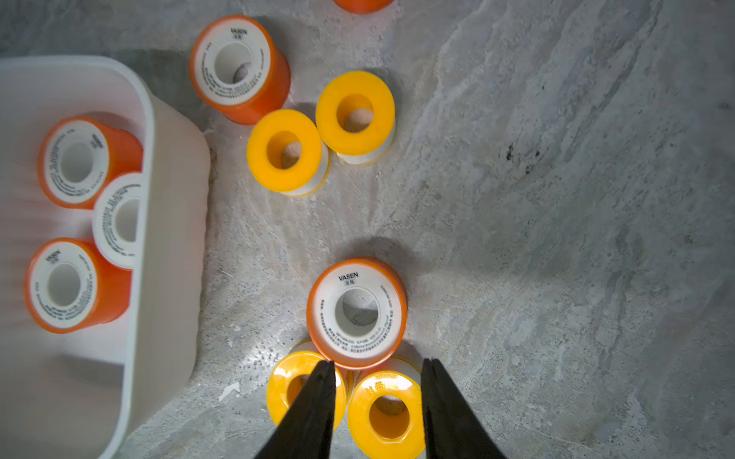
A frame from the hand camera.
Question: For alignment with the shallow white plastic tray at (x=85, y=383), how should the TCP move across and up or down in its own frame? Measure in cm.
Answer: left by 24.1, then down by 11.8

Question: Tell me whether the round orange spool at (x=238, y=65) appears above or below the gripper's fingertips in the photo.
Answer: above

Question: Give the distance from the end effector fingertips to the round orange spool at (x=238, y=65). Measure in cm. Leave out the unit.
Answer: 24.3

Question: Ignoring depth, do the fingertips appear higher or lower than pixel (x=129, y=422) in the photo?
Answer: higher

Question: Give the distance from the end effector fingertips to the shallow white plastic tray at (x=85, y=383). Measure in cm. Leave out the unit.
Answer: 27.9

